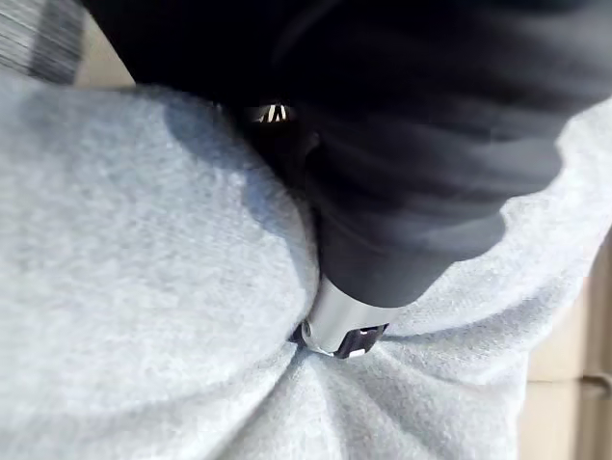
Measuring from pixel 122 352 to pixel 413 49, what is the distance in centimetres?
8.3

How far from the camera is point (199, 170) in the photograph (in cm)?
6.8

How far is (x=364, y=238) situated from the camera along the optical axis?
64 mm

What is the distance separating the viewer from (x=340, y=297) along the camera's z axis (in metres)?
0.07

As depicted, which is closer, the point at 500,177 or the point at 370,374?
the point at 500,177

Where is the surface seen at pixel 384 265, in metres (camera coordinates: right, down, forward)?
(0.018, 0.008, 0.067)

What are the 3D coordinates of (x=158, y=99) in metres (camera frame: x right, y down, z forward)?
(-0.032, -0.028, 0.066)

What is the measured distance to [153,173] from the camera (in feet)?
0.22

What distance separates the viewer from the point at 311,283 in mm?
70

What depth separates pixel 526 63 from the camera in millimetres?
42

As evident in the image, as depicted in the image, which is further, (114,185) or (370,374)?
(370,374)

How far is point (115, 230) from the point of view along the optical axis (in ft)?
0.21

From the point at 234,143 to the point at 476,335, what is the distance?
10.1cm

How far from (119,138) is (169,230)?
22 millimetres

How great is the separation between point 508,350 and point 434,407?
37 millimetres

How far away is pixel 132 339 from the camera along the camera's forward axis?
0.221ft

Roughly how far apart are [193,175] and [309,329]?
0.05 meters

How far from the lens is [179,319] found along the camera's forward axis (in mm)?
69

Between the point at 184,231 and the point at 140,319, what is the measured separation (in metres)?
0.02

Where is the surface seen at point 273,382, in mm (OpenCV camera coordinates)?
(-9, 43, 82)

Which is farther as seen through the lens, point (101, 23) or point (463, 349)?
point (463, 349)
